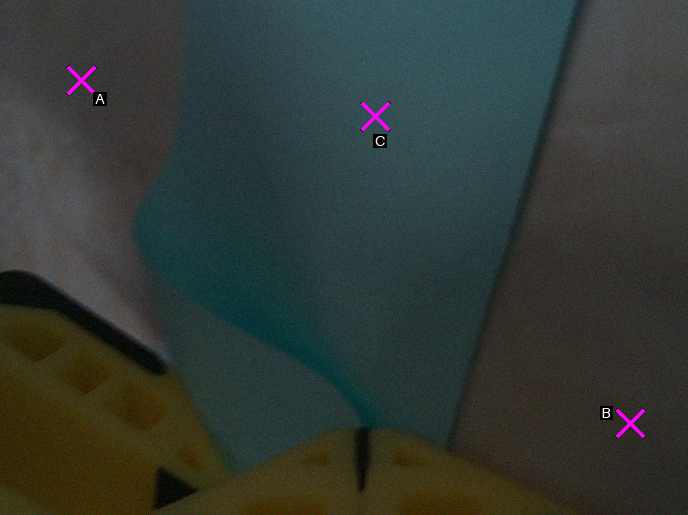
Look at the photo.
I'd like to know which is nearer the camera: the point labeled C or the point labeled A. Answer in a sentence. The point labeled C is the nearer one.
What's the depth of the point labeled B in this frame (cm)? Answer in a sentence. That's 6.8 centimeters.
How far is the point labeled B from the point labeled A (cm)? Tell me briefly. About 18.1 centimeters, straight-line.
